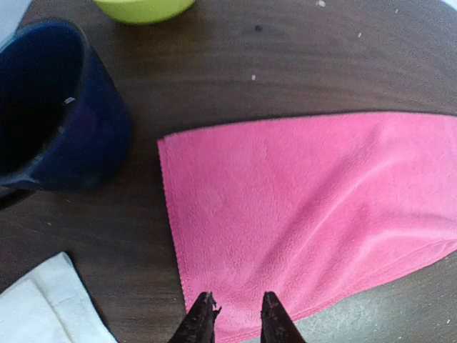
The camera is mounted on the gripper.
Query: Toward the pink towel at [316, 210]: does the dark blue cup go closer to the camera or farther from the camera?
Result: farther
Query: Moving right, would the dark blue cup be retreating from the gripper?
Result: No.
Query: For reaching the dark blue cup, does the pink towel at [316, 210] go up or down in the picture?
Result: up
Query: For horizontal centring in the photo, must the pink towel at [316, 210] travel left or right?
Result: left
